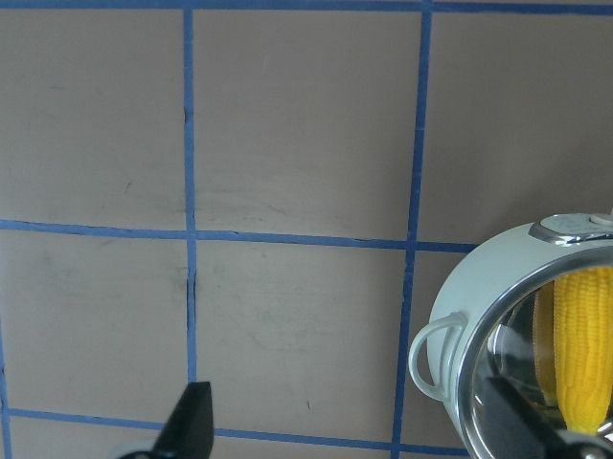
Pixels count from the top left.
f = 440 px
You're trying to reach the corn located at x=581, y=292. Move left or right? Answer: right
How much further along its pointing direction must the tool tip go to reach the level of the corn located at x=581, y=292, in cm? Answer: 21.5
